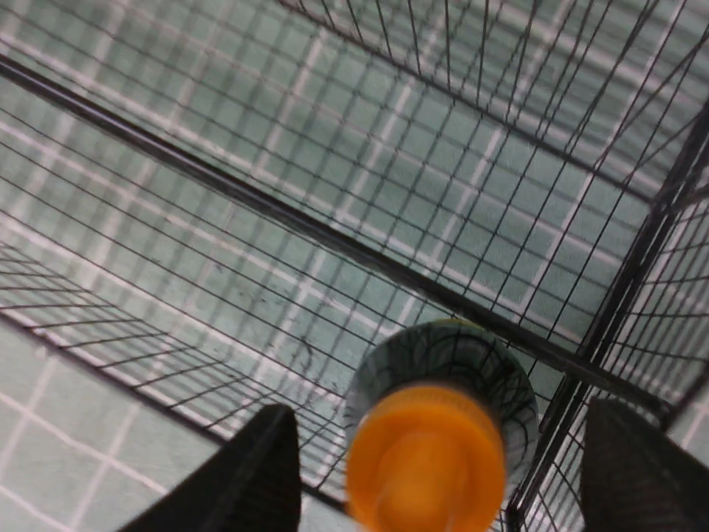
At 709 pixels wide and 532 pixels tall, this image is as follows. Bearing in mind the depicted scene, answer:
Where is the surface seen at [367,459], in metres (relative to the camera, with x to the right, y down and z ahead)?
(0.003, 0.037, 0.129)

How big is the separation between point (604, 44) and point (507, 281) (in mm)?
124

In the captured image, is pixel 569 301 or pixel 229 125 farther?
pixel 229 125

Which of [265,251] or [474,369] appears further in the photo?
[265,251]

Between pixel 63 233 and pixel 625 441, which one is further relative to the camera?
pixel 63 233

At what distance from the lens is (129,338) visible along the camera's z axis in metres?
0.348

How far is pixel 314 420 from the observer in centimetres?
33.3

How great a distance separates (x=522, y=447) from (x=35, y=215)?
0.296m

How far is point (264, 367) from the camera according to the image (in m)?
0.339

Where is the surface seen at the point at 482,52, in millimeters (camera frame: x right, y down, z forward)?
(63, -105, 327)

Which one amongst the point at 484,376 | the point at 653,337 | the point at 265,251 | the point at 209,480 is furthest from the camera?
the point at 265,251

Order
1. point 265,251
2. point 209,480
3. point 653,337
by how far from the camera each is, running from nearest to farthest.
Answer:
point 209,480 < point 653,337 < point 265,251

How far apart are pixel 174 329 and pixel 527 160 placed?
195 mm

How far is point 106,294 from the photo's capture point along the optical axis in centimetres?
35.5

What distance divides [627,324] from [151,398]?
0.213 metres

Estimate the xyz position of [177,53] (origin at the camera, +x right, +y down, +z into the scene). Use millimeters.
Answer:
(-89, -108, 355)

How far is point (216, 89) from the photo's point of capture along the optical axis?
351 mm

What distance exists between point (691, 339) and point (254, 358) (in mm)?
211

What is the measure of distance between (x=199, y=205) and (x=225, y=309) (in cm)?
5.5

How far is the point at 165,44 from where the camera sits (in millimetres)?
356

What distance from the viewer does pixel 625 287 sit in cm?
30.8

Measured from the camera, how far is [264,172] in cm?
34.5

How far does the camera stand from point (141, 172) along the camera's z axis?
1.170 feet
